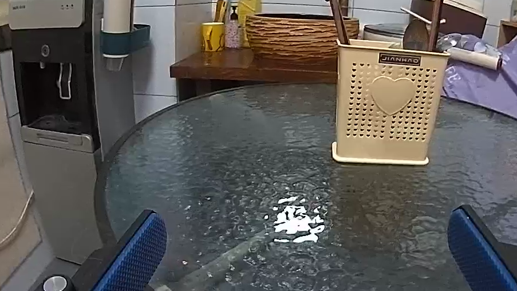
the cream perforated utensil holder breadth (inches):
5.2
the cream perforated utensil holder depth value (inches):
16.9
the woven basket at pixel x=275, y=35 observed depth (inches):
40.8
